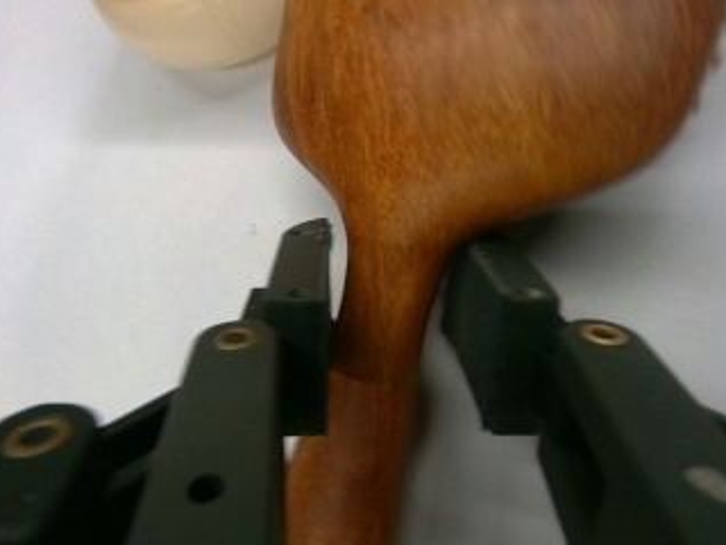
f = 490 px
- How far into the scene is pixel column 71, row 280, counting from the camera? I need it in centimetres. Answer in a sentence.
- The distance between the lens and pixel column 71, row 280 is 16.7 centimetres.
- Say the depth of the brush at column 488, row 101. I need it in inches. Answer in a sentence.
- The camera sees the brush at column 488, row 101 at a depth of 2.9 inches.
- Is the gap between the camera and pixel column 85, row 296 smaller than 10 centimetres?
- No.
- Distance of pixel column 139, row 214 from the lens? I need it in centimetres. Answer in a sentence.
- Looking through the camera, pixel column 139, row 214 is about 16.1 centimetres away.
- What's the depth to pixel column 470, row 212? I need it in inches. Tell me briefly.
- Pixel column 470, row 212 sits 3.2 inches from the camera.
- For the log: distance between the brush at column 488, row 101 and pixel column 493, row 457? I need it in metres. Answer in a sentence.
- The brush at column 488, row 101 and pixel column 493, row 457 sit about 0.070 metres from each other.
